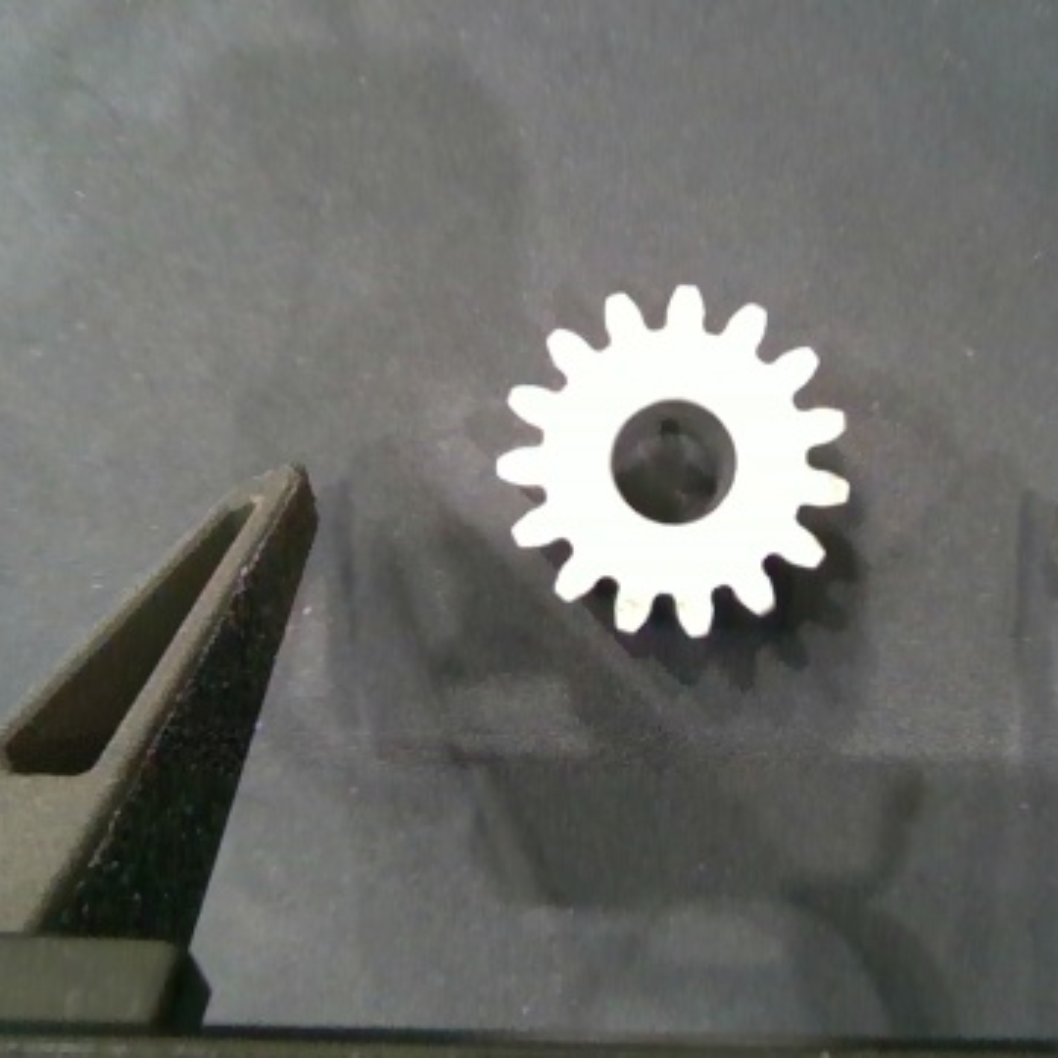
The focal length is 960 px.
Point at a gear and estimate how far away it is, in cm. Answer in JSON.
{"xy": [680, 371], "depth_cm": 11.7}
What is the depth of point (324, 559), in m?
0.140
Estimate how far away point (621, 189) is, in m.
0.140
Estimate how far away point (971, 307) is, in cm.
14.0
